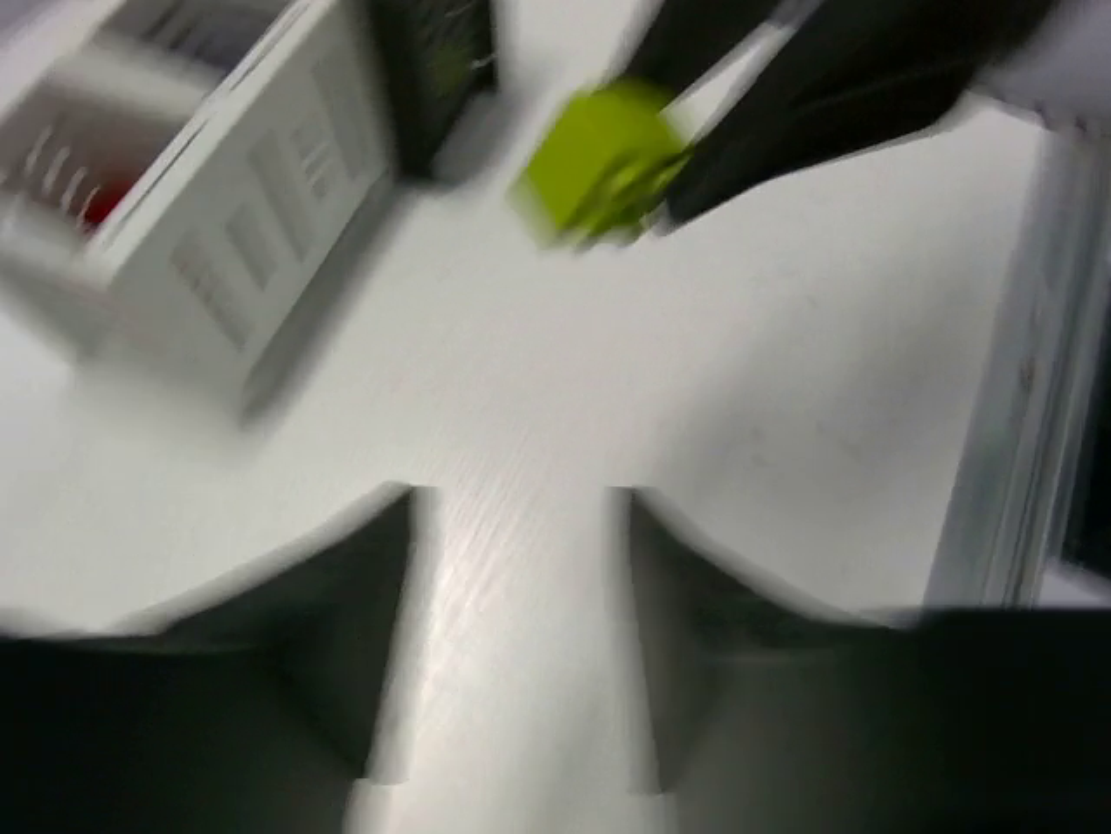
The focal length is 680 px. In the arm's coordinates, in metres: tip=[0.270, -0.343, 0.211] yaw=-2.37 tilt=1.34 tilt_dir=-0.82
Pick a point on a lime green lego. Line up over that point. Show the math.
Lime green lego: pixel (603, 164)
Going straight down, the gripper lands at: (512, 638)
Gap right in the image ≈ 0.018 m
Gap up in the image ≈ 0.073 m
Image right, in the arm's axes = (cos(yaw), sin(yaw)) = (cos(-2.37), sin(-2.37)) = (-0.717, -0.697)
Image up, in the arm's axes = (-sin(yaw), cos(yaw)) = (0.697, -0.717)
Move = gap right × image right + gap up × image up = 0.018 × (-0.717, -0.697) + 0.073 × (0.697, -0.717) = (0.038, -0.065) m
Target = tip + move = (0.270, -0.343) + (0.038, -0.065) = (0.308, -0.408) m
Length of the move = √(0.038² + (-0.065)²) = 0.075 m
Already lined up (within 0.02 m)? 0.075 ≥ 0.02, so no
